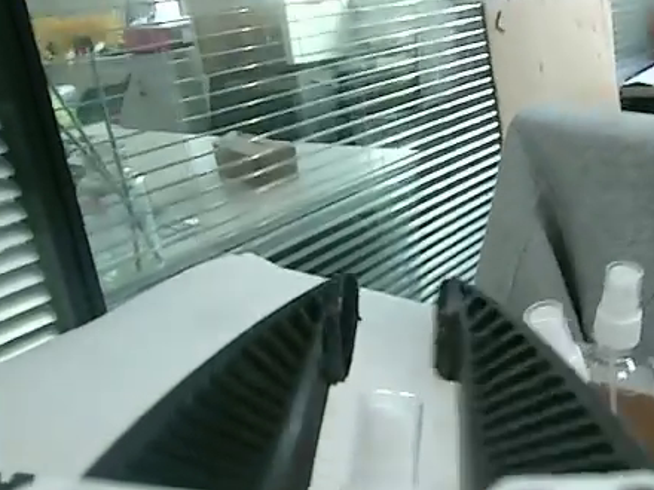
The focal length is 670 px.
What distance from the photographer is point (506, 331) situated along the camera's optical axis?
0.112m

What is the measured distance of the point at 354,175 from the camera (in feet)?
3.248

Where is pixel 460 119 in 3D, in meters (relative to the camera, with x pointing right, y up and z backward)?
(0.230, 0.218, -1.138)

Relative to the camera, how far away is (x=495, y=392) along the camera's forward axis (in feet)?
0.321

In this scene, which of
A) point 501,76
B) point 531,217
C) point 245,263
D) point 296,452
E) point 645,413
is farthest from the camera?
point 501,76

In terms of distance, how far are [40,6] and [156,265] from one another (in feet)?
0.966

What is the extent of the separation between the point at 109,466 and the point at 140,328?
577 millimetres

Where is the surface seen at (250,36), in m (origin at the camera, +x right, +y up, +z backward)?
(-0.094, 0.257, -0.824)

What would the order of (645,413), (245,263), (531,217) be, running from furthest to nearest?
(245,263), (531,217), (645,413)

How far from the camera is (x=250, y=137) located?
856 millimetres

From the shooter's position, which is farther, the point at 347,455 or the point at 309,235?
the point at 309,235

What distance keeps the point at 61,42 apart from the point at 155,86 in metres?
0.107

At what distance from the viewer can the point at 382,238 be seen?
3.434ft

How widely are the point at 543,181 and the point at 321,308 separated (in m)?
0.431

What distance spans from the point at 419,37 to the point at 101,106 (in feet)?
1.708

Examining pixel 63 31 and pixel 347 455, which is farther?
pixel 63 31

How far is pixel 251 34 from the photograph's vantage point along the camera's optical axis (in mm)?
825

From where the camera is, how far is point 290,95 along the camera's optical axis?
88.7cm

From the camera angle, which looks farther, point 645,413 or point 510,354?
point 645,413

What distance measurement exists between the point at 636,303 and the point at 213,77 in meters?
0.601

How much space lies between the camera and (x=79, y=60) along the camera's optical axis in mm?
696

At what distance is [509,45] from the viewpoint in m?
1.076

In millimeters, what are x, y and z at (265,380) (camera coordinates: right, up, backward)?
(-9, -20, -104)
